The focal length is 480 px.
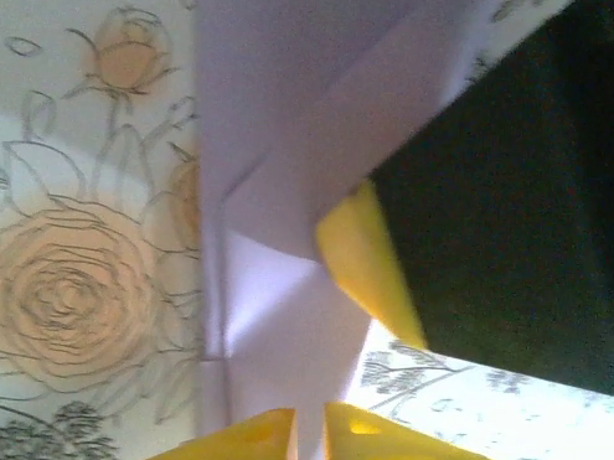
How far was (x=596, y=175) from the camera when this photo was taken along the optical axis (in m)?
0.07

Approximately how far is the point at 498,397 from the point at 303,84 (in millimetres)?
108

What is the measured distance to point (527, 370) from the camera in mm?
83

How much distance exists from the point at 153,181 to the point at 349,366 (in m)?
0.07

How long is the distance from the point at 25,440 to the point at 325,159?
0.10 metres

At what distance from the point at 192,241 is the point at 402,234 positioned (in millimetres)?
53

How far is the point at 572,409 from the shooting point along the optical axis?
15.5 centimetres

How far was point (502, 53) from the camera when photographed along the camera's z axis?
144mm

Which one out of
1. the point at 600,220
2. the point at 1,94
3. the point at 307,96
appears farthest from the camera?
the point at 307,96

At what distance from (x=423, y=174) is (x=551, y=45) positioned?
2.6cm

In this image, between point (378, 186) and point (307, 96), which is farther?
point (307, 96)

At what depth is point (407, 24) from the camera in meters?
0.13

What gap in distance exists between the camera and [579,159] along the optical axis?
7.1cm

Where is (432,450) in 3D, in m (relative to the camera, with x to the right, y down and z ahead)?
(0.019, 0.033, 0.070)

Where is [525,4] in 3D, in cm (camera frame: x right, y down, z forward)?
(6.5, -6.7, 14.7)

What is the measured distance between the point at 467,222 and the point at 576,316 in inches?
0.89

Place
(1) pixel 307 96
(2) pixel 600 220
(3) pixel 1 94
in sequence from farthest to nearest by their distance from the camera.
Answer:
(1) pixel 307 96 → (3) pixel 1 94 → (2) pixel 600 220

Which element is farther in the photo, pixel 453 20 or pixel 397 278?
pixel 453 20

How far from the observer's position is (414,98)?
135 millimetres

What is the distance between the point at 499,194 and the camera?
7.7cm

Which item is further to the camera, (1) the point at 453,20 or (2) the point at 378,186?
(1) the point at 453,20

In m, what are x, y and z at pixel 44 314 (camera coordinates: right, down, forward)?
(-0.059, 0.019, 0.106)

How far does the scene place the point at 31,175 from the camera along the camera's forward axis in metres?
0.10
